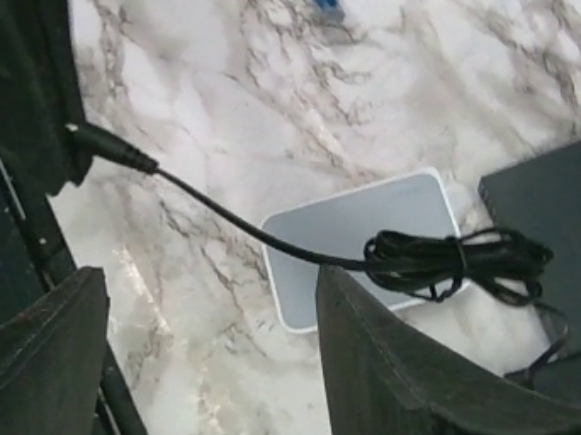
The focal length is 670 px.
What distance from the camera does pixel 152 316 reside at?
39.4cm

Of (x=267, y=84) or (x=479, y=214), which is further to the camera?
(x=267, y=84)

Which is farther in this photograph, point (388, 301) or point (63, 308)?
point (388, 301)

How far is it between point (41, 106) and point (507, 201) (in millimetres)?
249

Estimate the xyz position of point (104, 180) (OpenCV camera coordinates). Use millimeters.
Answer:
(-120, -24, 423)

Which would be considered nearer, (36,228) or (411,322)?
(411,322)

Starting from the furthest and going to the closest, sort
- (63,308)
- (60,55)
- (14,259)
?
(14,259) > (60,55) > (63,308)

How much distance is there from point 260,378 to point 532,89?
22.6 centimetres

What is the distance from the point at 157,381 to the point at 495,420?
339mm

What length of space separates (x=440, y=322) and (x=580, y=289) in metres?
0.07

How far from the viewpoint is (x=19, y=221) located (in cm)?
43.2

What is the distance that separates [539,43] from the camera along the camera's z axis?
0.40 metres

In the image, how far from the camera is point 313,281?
1.183ft

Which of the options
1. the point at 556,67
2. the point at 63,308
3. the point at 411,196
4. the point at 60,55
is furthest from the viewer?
the point at 556,67

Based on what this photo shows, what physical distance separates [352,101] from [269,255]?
4.40 inches

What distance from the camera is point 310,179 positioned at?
0.40m

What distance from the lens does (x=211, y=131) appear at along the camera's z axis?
0.42m

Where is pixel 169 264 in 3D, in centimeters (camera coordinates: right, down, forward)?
(-7.4, 2.8, 40.1)

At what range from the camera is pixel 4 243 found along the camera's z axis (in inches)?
16.73

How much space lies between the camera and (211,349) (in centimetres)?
38.2

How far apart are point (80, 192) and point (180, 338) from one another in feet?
0.39

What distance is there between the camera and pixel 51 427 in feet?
0.33

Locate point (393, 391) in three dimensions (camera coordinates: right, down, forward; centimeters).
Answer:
(1.2, 2.0, 8.1)
